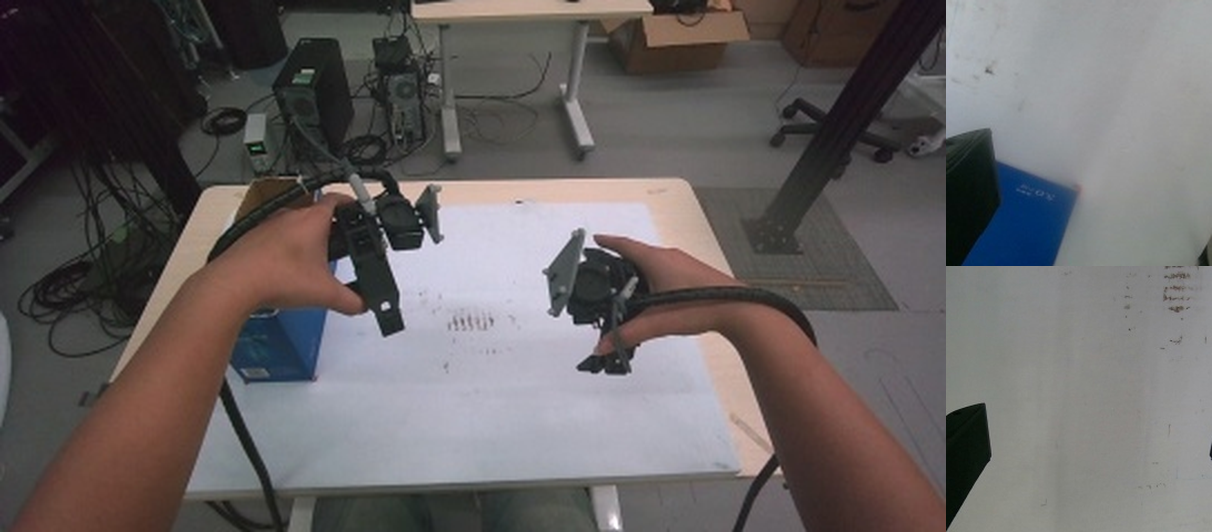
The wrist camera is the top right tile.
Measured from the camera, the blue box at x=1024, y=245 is 236 millimetres away.
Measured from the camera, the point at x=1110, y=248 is 340 millimetres away.
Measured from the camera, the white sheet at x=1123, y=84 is 289 millimetres away.
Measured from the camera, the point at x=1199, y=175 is 303 millimetres away.
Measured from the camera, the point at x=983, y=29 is 295 millimetres away.
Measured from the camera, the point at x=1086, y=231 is 339 millimetres away.
